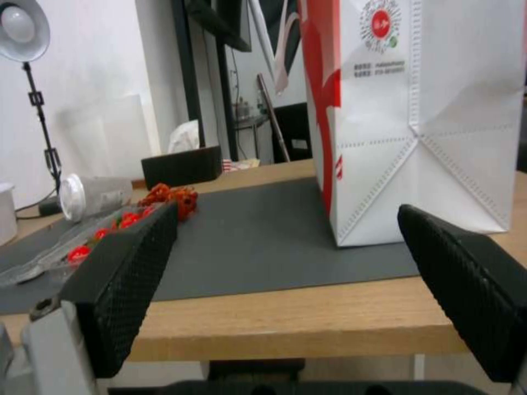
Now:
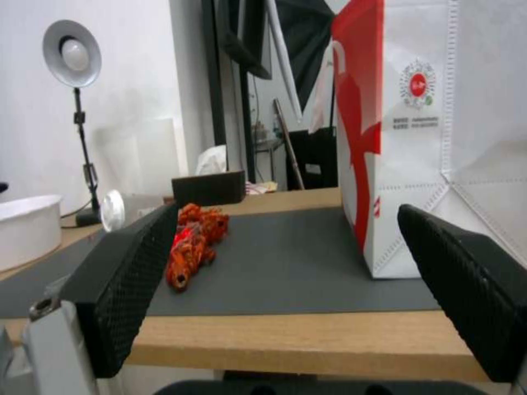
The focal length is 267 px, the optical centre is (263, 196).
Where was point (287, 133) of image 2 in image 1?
[272, 109]
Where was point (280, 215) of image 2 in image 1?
[253, 189]
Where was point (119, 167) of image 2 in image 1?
[87, 151]
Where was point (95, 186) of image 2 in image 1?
[58, 172]
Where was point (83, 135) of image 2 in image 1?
[43, 118]
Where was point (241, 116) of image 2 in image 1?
[220, 91]
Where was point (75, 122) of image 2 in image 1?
[32, 103]
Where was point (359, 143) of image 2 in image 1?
[321, 98]
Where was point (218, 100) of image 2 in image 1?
[189, 73]
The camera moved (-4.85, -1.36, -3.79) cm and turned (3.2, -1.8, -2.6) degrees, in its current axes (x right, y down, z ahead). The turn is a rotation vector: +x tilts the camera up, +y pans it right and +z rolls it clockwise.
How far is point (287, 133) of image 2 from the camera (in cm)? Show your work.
Match in image 1: (272, 109)
Lens distortion: small, but non-square pixels can throw off triangulation
Depth by eye ≈ 301.5 cm
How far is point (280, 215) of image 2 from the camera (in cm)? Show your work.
Match in image 1: (253, 189)
Lens distortion: small
Without the rotation = (253, 189) rotated by (-3.2, 1.8, 2.6) degrees = (261, 204)
Shift in x = 261 - 280 = -19 px
Pixels from centre = 261 - 263 = -2 px
Depth = (focal length * move right - pixels from centre * move ahead) / shift = (267 * (-4.85) - (-2) * (-3.79)) / (-19) = (-1294.95 - 7.58) / (-19) = -1302.53 / (-19) = 68.6 cm
